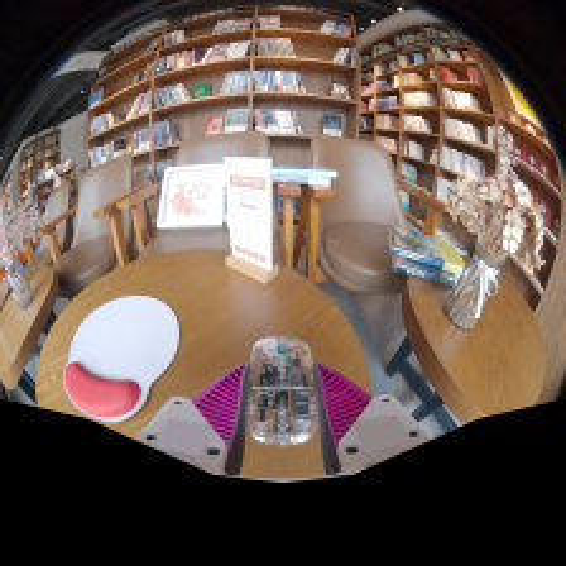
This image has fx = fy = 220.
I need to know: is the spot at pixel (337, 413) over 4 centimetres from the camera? yes
